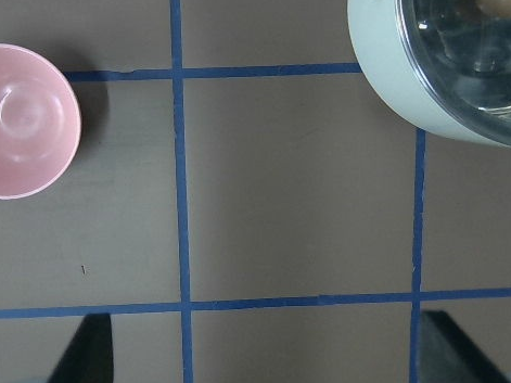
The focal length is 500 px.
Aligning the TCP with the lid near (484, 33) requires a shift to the right.
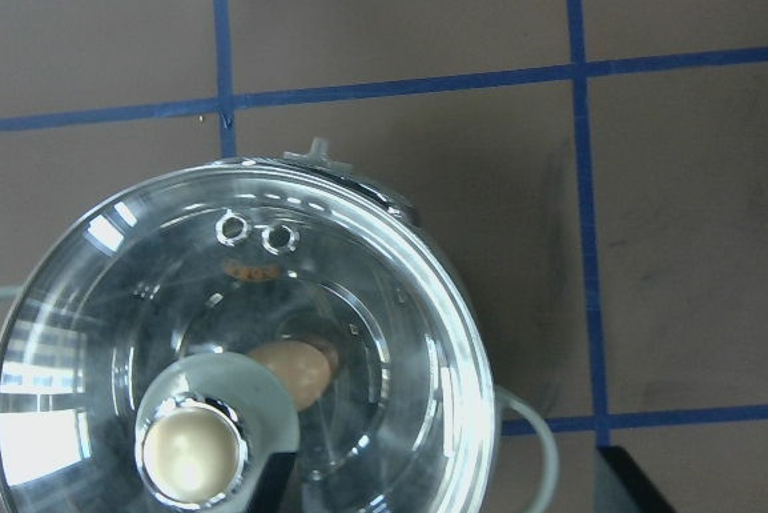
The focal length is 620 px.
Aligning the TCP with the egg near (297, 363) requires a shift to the left.
